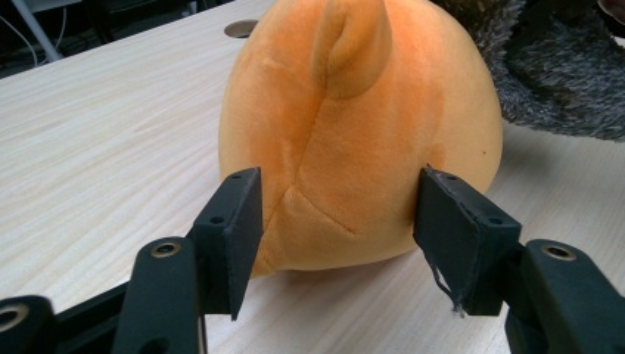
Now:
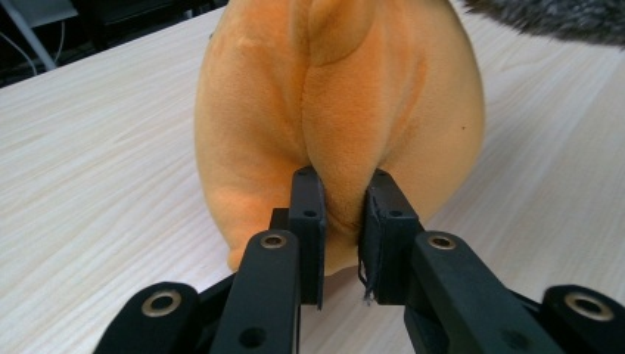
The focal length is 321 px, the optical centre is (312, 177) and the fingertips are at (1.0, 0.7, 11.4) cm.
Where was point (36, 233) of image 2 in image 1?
[60, 218]
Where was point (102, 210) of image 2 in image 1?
[125, 197]
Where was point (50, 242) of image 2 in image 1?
[75, 228]
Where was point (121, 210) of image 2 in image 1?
[144, 198]
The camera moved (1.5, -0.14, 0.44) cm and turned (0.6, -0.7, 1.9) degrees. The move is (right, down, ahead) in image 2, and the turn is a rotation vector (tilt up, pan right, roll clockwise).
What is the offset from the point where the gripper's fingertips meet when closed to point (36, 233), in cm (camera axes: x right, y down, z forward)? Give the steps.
Match in image 1: (60, 218)
Lens distortion: small
Corrected for the turn = (60, 218) rotated by (-0.6, 0.7, -1.9) degrees = (67, 229)
Disparity in x = 67 − 36 = 31 px
Pixels from centre = 67 − 312 = -245 px
Depth = (focal length × move right − pixels from centre × move ahead) ÷ disparity = (321 × 1.5 − (-245) × 0.44) ÷ 31 = (481.5 − (-107.8)) ÷ 31 = 589.3 ÷ 31 = 19.0 cm
Right of the camera ≈ -16.6 cm
Down from the camera ≈ 3.4 cm
Offset = (right, down, depth) − fingertips = (-16.6, 3.4, 19.0) − (1.0, 0.7, 11.4) = (-17.6, 2.7, 7.6) cm
Between the fingers? no
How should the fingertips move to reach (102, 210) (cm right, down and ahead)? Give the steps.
Match in image 1: (125, 197)
Lens distortion: small
Corrected for the turn = (125, 197) rotated by (-0.6, 0.7, -1.9) degrees = (131, 206)
Disparity in x = 131 − 102 = 29 px
Pixels from centre = 131 − 312 = -181 px
Depth = (focal length × move right − pixels from centre × move ahead) ÷ disparity = (321 × 1.5 − (-181) × 0.44) ÷ 29 = (481.5 − (-79.64)) ÷ 29 = 561.14 ÷ 29 = 19.3 cm
Right of the camera = (x − centre x) × depth ÷ focal length = (102 − 312) × 19.3 ÷ 321 = -12.6 cm
Down from the camera = (y − centre y) × depth ÷ focal length = (210 − 177) × 19.3 ÷ 321 = 2.0 cm
Offset = (right, down, depth) − fingertips = (-12.6, 2.0, 19.3) − (1.0, 0.7, 11.4) = (-13.6, 1.3, 7.9) cm
Between the fingers? no
